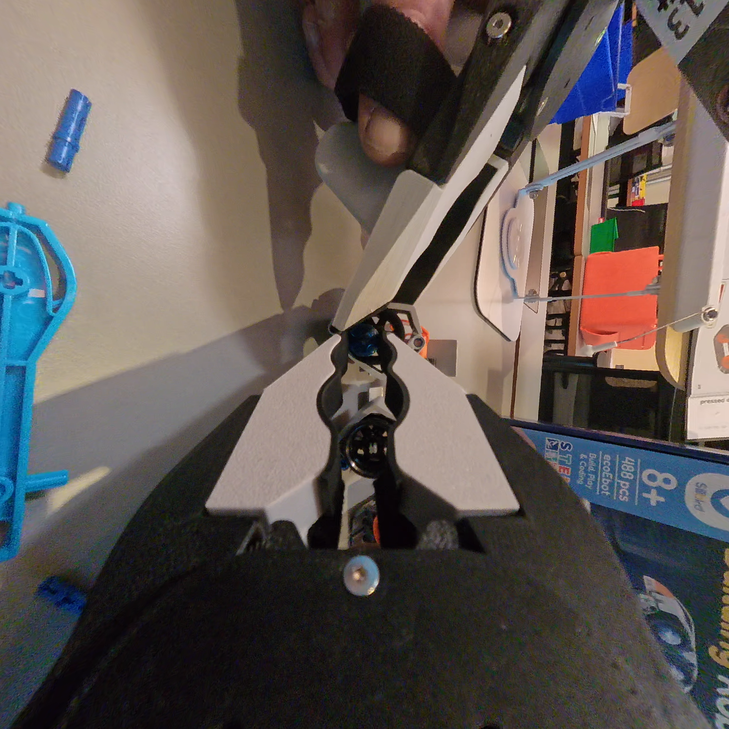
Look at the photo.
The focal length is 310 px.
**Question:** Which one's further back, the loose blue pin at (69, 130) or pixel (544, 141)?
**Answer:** pixel (544, 141)

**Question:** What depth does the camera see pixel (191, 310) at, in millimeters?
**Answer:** 123 millimeters

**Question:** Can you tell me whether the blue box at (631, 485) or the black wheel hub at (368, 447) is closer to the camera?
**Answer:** the black wheel hub

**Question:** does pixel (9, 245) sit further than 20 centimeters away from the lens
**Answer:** no

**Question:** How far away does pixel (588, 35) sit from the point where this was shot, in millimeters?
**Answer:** 109 millimeters

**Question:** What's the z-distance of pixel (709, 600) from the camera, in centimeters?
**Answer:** 24.1 centimeters

